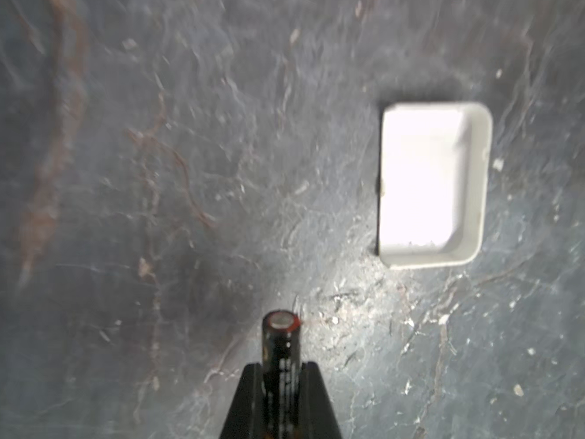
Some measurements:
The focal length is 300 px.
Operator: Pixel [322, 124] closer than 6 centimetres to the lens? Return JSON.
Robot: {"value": false}
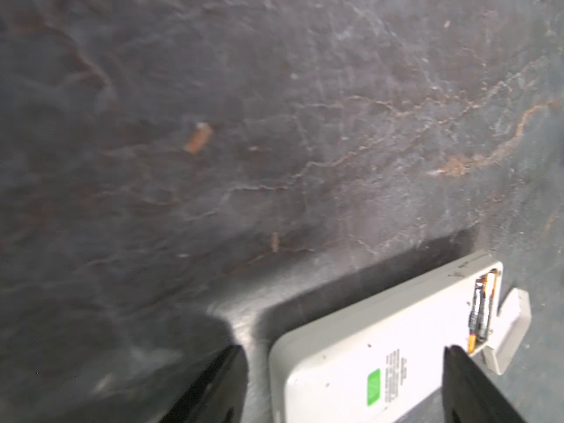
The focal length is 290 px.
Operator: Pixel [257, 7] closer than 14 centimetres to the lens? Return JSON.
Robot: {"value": true}
